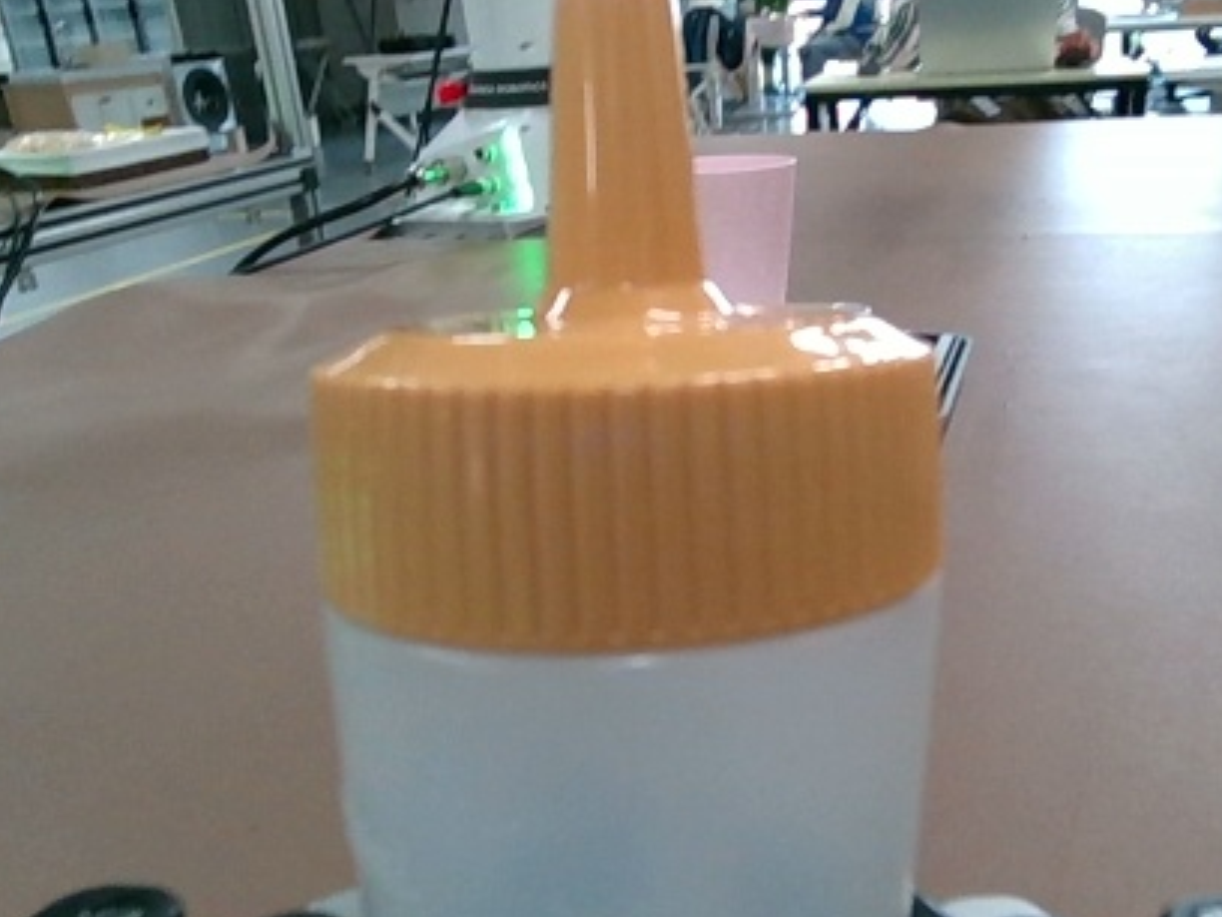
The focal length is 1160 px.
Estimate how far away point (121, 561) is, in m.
0.466
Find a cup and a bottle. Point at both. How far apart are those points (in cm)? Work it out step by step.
Cup: pixel (747, 190), depth ≈ 55.1 cm
Bottle: pixel (633, 513), depth ≈ 7.6 cm
Offset in the image plane ≈ 11.2 cm
Depth offset = 55.1 - 7.6 = 47.5 cm
Distance = √(offset in the image plane² + depth offset²) = √(11.2² + 47.5²) = 48.8 cm
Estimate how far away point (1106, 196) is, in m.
1.118
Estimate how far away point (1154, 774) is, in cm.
30.6
